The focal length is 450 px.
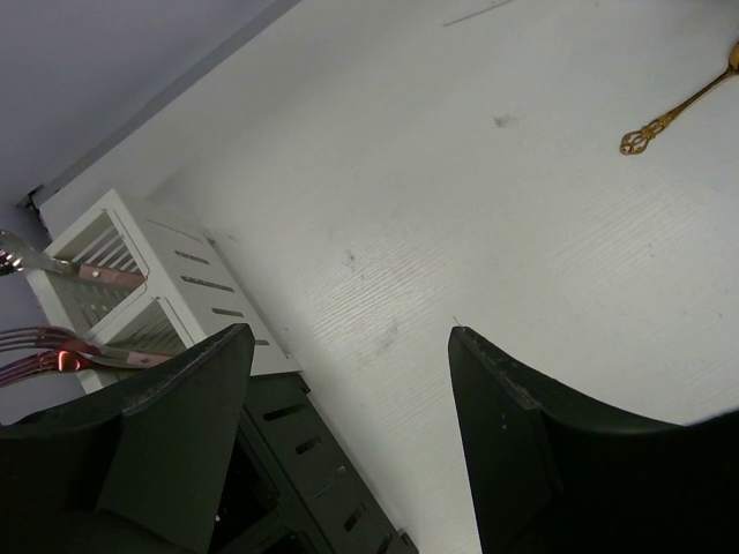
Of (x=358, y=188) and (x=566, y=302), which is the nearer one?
(x=566, y=302)

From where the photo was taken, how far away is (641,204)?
1.260ft

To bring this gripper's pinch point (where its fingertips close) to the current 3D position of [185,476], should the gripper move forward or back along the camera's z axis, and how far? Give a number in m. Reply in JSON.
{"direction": "back", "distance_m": 0.052}

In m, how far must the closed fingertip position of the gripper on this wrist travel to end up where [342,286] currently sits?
0.290

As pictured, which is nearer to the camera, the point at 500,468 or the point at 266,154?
the point at 500,468

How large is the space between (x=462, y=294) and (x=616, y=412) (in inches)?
13.19

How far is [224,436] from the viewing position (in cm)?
12.3

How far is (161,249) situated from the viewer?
35.3 centimetres

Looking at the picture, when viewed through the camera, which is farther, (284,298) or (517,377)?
(284,298)

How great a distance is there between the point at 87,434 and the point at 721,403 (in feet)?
1.419

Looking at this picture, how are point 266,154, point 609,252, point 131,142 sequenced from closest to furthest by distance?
1. point 609,252
2. point 266,154
3. point 131,142

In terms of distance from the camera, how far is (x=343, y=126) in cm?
46.4

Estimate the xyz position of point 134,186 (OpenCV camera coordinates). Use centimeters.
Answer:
(-26.6, -11.3, 51.7)

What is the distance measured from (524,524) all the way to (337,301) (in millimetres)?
362

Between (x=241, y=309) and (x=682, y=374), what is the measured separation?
37.5 cm

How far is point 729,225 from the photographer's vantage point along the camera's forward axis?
1.199 feet

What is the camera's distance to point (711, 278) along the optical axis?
1.190 feet

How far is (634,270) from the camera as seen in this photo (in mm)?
378

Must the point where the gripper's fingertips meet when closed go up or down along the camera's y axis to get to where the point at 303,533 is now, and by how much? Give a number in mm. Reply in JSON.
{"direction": "down", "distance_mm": 140}

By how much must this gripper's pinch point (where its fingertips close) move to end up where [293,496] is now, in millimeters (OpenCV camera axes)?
(-40, 119, 138)

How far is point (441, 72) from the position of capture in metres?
0.447

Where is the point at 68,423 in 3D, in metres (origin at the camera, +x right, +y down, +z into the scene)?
(-0.046, 0.022, 0.070)

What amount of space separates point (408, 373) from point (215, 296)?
18.3cm

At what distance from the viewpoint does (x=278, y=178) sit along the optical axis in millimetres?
473

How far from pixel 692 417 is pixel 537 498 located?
0.367m

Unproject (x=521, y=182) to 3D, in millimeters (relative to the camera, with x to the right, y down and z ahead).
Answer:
(143, -93, 412)

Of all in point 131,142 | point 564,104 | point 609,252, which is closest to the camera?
point 609,252
